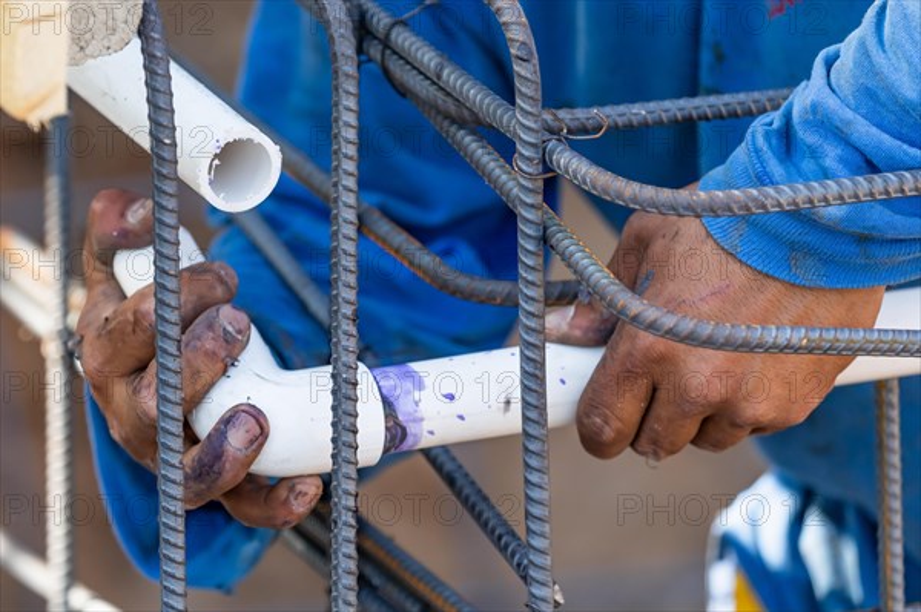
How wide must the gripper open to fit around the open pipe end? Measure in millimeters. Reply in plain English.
Measured across, the open pipe end comes to 27 mm.
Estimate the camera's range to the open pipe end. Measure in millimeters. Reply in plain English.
In camera coordinates, the open pipe end has a depth of 636 mm.
